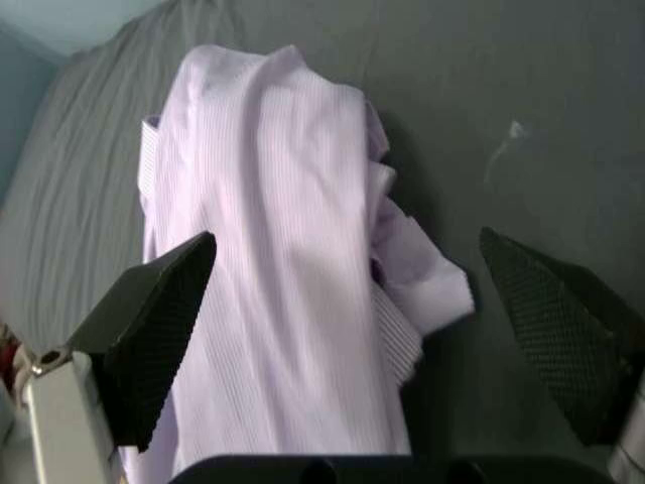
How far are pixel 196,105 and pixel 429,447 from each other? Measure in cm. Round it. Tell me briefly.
It's about 19 centimeters.
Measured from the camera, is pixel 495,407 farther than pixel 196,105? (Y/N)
N
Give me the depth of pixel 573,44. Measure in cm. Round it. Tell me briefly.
I'd say 18 centimeters.
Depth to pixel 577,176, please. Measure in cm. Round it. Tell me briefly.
Depth: 16 centimeters.
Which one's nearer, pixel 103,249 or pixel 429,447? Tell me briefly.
Pixel 429,447, by the look of it.
